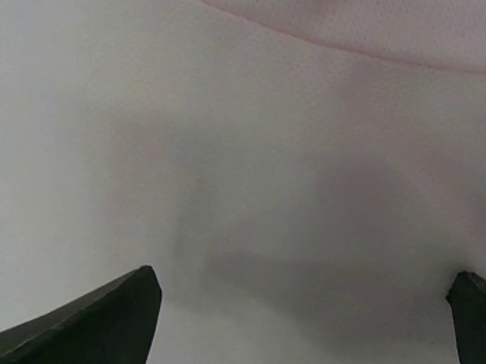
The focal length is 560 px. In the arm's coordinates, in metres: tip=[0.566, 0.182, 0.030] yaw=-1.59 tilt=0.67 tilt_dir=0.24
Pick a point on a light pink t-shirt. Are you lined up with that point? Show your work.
Light pink t-shirt: pixel (313, 97)
Going straight down, the gripper lands at: (310, 275)
Offset right in the picture ≈ 0.001 m
Offset up in the picture ≈ 0.049 m
Picture right, in the arm's axes = (cos(yaw), sin(yaw)) = (cos(-1.59), sin(-1.59)) = (-0.019, -1.000)
Picture up, in the arm's axes = (-sin(yaw), cos(yaw)) = (1.000, -0.019)
Move = offset right × picture right + offset up × picture up = 0.001 × (-0.019, -1.000) + 0.049 × (1.000, -0.019) = (0.049, -0.002) m
Target = tip + move = (0.566, 0.182) + (0.049, -0.002) = (0.615, 0.180) m
Length of the move = √(0.049² + (-0.002)²) = 0.049 m
Lined up (within 0.02 m)? 0.049 ≥ 0.02, so no
